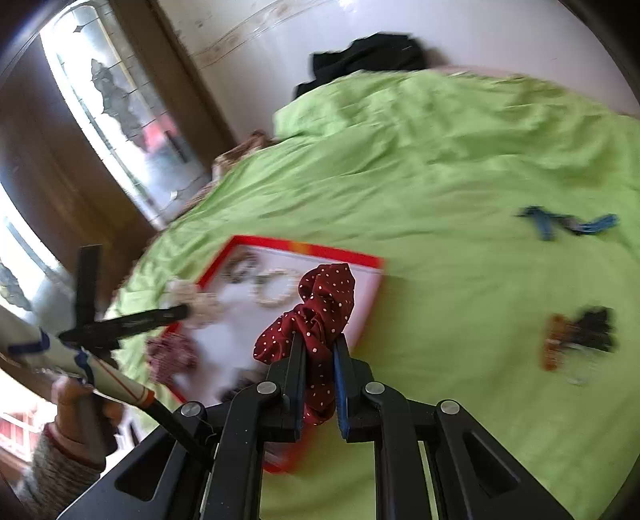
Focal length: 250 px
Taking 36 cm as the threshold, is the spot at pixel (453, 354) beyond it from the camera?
no

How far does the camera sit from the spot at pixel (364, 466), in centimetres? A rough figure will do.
17 cm

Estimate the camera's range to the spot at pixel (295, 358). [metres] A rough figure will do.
0.10 m

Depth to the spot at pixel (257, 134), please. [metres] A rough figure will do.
0.75 m

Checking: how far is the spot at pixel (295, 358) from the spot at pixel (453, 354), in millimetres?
190 mm

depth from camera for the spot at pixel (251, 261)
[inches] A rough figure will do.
15 in

